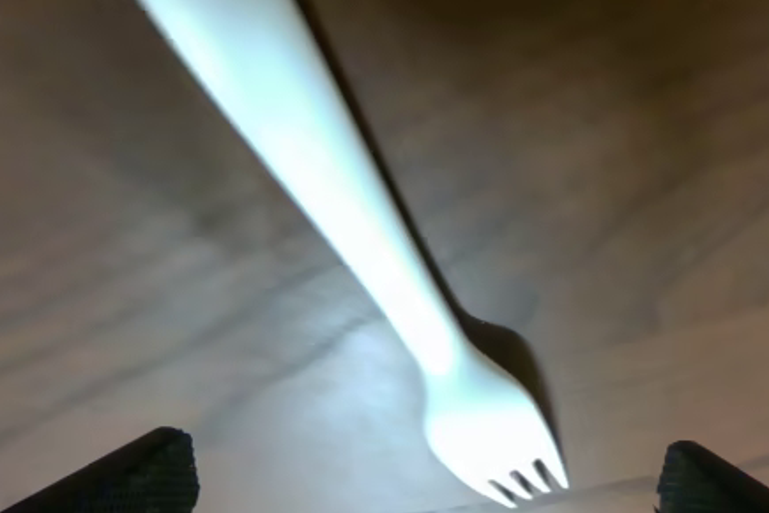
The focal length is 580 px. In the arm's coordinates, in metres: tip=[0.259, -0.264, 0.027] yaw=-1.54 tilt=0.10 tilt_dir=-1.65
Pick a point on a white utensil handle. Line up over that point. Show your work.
White utensil handle: pixel (218, 0)
Going straight down, the gripper lands at: (405, 351)
Gap right in the picture ≈ -0.030 m
Gap up in the picture ≈ 0.072 m
Picture right, in the arm's axes = (cos(yaw), sin(yaw)) = (cos(-1.54), sin(-1.54)) = (0.031, -1.000)
Picture up, in the arm's axes = (-sin(yaw), cos(yaw)) = (1.000, 0.031)
Move = gap right × picture right + gap up × picture up = -0.030 × (0.031, -1.000) + 0.072 × (1.000, 0.031) = (0.071, 0.032) m
New position = tip + move = (0.259, -0.264) + (0.071, 0.032) = (0.330, -0.232) m
Length of the move = √(0.071² + 0.032²) = 0.078 m
Already lined up (within 0.02 m)? 0.078 ≥ 0.02, so no
